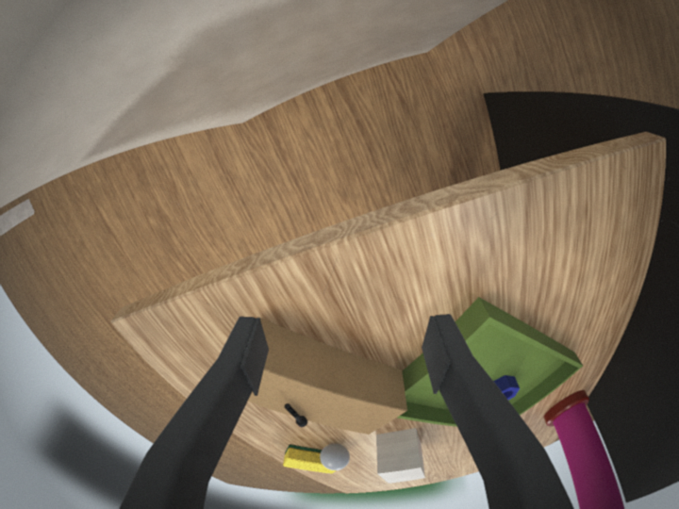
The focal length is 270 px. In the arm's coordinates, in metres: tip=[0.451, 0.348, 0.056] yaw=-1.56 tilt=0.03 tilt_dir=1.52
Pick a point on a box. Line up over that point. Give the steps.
Box: at (327, 383)
Going straight down, the gripper lands at: (347, 252)
Offset right in the image ≈ -0.013 m
Offset up in the image ≈ -0.087 m
Image right, in the arm's axes = (cos(yaw), sin(yaw)) = (cos(-1.56), sin(-1.56)) = (0.011, -1.000)
Image up, in the arm's axes = (-sin(yaw), cos(yaw)) = (1.000, 0.011)
Move = offset right × image right + offset up × image up = -0.013 × (0.011, -1.000) + (-0.087) × (1.000, 0.011) = (-0.087, 0.012) m
Target = tip + move = (0.451, 0.348) + (-0.087, 0.012) = (0.364, 0.360) m
Length of the move = √((-0.087)² + 0.012²) = 0.088 m
Lined up before the move (within 0.02 m)? 0.088 ≥ 0.02, so no
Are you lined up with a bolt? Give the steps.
Bolt: at (299, 418)
Going straight down, the gripper lands at: (347, 252)
Offset right in the image ≈ -0.037 m
Offset up in the image ≈ -0.125 m
Image right, in the arm's axes = (cos(yaw), sin(yaw)) = (cos(-1.56), sin(-1.56)) = (0.011, -1.000)
Image up, in the arm's axes = (-sin(yaw), cos(yaw)) = (1.000, 0.011)
Move = offset right × image right + offset up × image up = -0.037 × (0.011, -1.000) + (-0.125) × (1.000, 0.011) = (-0.125, 0.036) m
Target = tip + move = (0.451, 0.348) + (-0.125, 0.036) = (0.326, 0.384) m
Length of the move = √((-0.125)² + 0.036²) = 0.130 m
Lined up (within 0.02 m)? 0.130 ≥ 0.02, so no
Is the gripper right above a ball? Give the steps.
Ball: at (335, 456)
Going straight down, the gripper lands at: (347, 252)
Offset right in the image ≈ -0.014 m
Offset up in the image ≈ -0.304 m
Image right, in the arm's axes = (cos(yaw), sin(yaw)) = (cos(-1.56), sin(-1.56)) = (0.011, -1.000)
Image up, in the arm's axes = (-sin(yaw), cos(yaw)) = (1.000, 0.011)
Move = offset right × image right + offset up × image up = -0.014 × (0.011, -1.000) + (-0.304) × (1.000, 0.011) = (-0.304, 0.011) m
Target = tip + move = (0.451, 0.348) + (-0.304, 0.011) = (0.147, 0.359) m
Length of the move = √((-0.304)² + 0.011²) = 0.304 m
Lined up (within 0.02 m)? 0.304 ≥ 0.02, so no
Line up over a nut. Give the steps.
Nut: at (507, 385)
Going straight down, the gripper lands at: (347, 252)
Offset right in the image ≈ 0.168 m
Offset up in the image ≈ -0.149 m
Image right, in the arm's axes = (cos(yaw), sin(yaw)) = (cos(-1.56), sin(-1.56)) = (0.011, -1.000)
Image up, in the arm's axes = (-sin(yaw), cos(yaw)) = (1.000, 0.011)
Move = offset right × image right + offset up × image up = 0.168 × (0.011, -1.000) + (-0.149) × (1.000, 0.011) = (-0.147, -0.170) m
Target = tip + move = (0.451, 0.348) + (-0.147, -0.170) = (0.304, 0.178) m
Length of the move = √((-0.147)² + (-0.170)²) = 0.225 m
Lined up before the move (within 0.02 m)? 0.225 ≥ 0.02, so no
